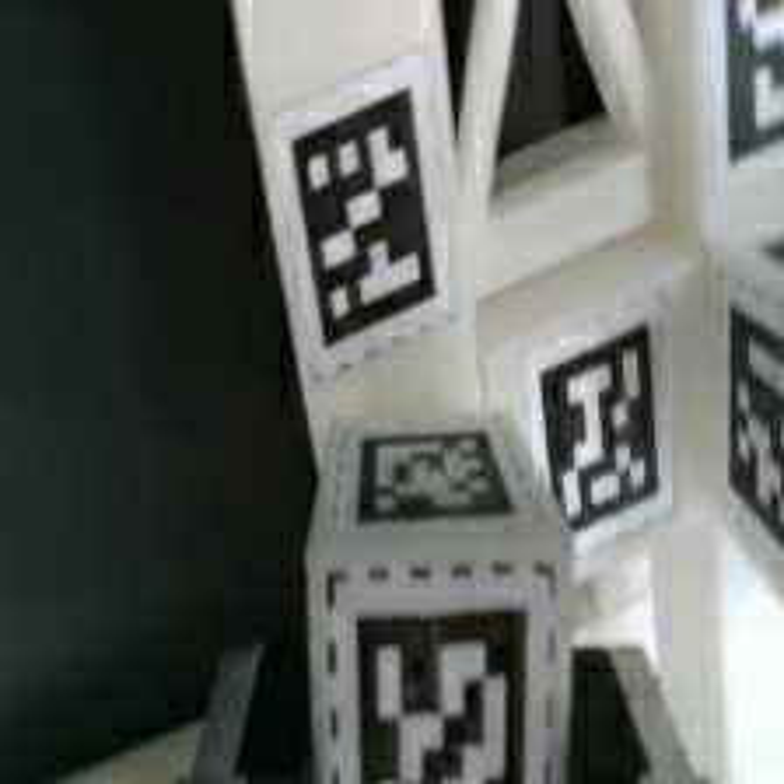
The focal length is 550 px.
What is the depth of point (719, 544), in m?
0.11
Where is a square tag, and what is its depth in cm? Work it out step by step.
Pixel: (358, 166)
Opposite edges: (284, 227), (444, 206)
Apparent size = sqrt((444 - 284)^2 + (227 - 206)^2) = 161 px
Actual size ≈ 2.7 cm
Distance = focal length * actual size / apparent size = 550 * 2.7 / 161 = 9.2 cm
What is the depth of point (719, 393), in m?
0.10
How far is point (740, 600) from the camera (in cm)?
11.1
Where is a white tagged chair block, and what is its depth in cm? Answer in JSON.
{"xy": [439, 558], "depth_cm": 6.3}
